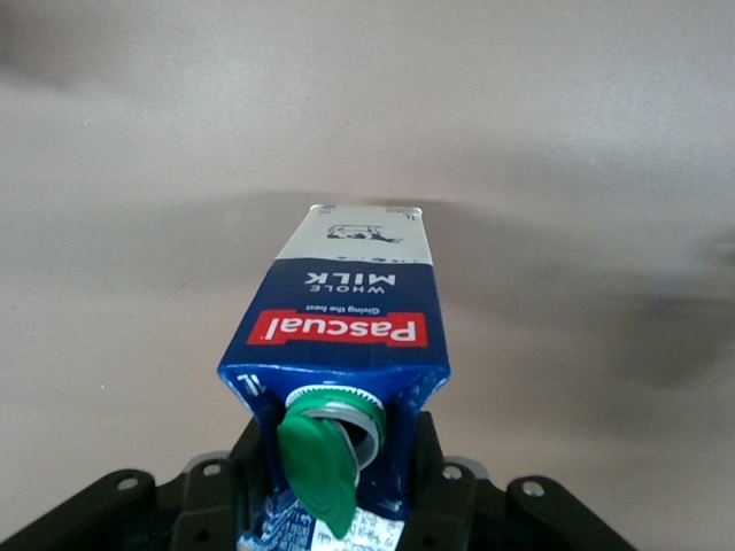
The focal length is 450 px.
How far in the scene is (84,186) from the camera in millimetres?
394

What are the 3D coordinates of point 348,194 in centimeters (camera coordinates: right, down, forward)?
(-2.0, -7.6, 39.5)

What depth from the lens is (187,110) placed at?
372 millimetres

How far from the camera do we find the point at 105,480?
109 mm

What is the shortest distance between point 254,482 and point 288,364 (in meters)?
0.037

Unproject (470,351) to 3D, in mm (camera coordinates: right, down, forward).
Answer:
(99, 71, 445)

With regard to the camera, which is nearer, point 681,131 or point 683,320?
point 681,131

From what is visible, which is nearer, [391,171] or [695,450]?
[391,171]

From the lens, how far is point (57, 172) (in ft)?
1.282

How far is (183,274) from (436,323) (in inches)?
13.36

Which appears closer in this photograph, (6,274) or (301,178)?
(301,178)

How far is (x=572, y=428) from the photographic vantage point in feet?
1.555

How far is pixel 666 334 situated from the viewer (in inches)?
17.17

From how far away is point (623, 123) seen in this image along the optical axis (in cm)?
37.2

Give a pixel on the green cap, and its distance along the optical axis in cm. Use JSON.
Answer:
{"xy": [324, 474], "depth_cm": 11.9}

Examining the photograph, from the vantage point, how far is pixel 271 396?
13.0 cm

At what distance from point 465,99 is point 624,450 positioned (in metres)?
0.407

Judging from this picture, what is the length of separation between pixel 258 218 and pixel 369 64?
161 millimetres

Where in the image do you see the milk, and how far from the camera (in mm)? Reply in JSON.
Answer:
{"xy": [350, 310], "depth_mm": 154}
